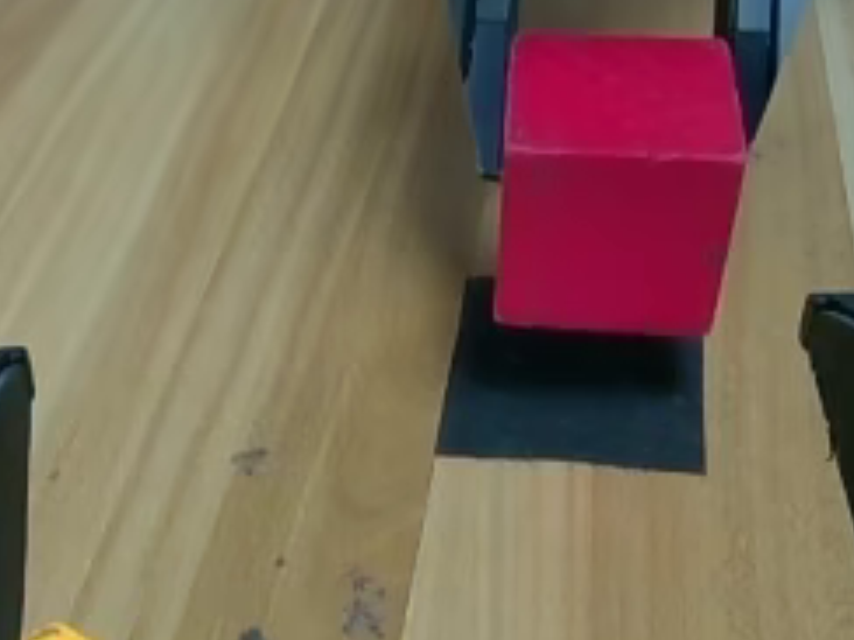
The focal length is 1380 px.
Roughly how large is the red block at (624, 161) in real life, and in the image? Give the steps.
True size: about 5.4 cm
Edge pixels: (615, 329), (631, 39)
Size in pixels = sqrt((631 - 615)^2 + (329 - 39)^2) = 290 px
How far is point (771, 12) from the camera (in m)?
0.260
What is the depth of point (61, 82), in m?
0.393
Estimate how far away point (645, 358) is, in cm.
27.5
